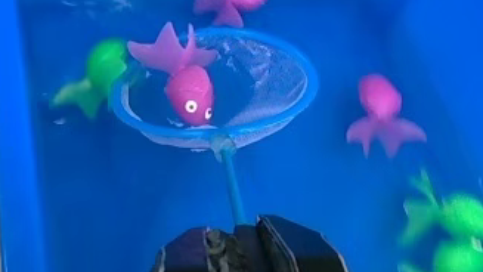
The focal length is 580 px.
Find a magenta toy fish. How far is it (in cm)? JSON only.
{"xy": [381, 98], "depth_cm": 23.8}
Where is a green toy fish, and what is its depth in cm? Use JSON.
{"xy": [460, 260], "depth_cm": 20.7}
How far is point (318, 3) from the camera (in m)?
0.277
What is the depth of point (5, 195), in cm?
13.8
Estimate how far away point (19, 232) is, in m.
0.134
